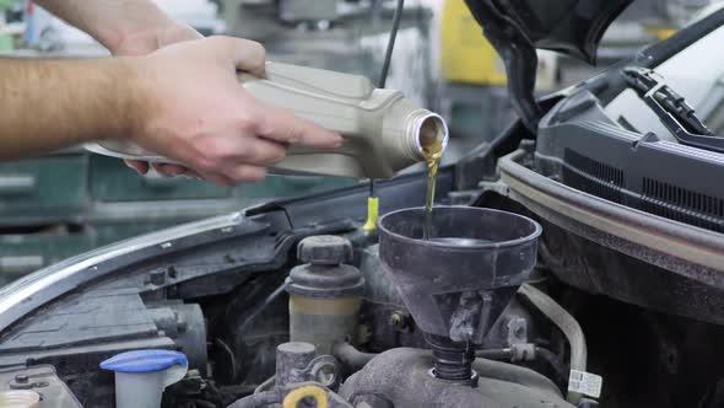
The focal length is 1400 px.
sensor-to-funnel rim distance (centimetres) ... 101
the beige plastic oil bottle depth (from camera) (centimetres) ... 109
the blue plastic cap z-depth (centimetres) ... 111
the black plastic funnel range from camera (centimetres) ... 102
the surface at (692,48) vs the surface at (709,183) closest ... surface at (709,183)
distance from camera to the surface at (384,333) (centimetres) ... 133
